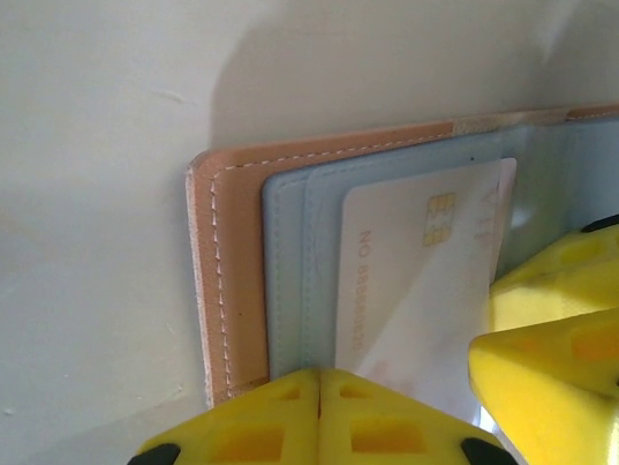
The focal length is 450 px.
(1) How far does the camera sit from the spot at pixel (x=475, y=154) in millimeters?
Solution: 100 mm.
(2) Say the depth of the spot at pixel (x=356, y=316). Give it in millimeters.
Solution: 94 mm.
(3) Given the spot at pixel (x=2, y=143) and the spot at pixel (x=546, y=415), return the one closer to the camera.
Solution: The spot at pixel (x=2, y=143).
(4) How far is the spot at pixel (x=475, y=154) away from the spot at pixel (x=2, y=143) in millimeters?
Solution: 87 mm.
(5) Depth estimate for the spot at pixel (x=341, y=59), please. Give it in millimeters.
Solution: 81 mm.
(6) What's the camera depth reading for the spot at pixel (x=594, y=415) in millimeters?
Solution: 72 mm.
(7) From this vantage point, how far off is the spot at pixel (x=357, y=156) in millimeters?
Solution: 85 mm.
